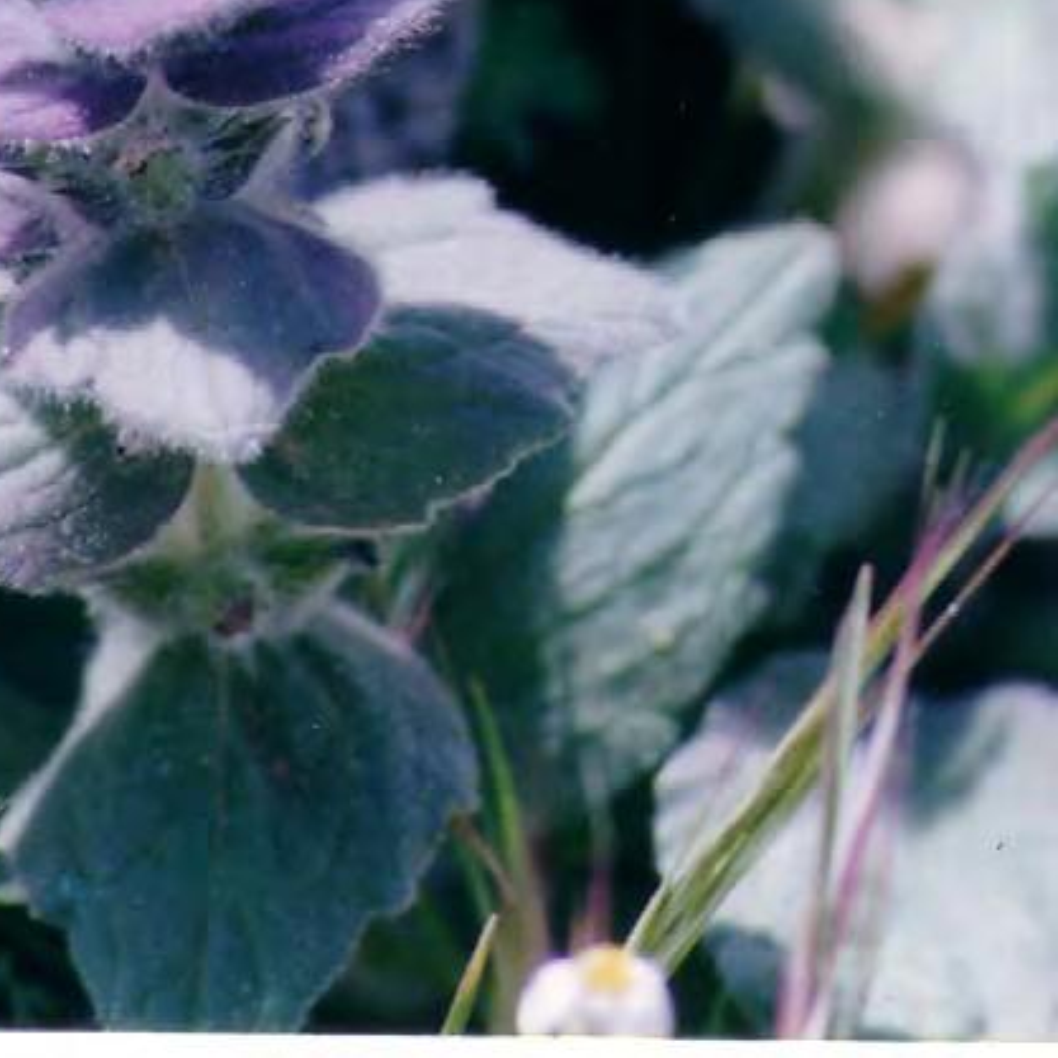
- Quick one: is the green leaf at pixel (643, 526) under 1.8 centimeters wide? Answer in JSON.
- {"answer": false}
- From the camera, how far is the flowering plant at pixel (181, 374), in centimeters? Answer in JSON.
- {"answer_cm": 37.8}
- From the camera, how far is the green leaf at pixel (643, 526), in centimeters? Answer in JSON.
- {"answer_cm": 47.0}
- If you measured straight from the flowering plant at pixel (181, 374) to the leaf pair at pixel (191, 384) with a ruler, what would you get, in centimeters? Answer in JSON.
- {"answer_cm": 0.2}
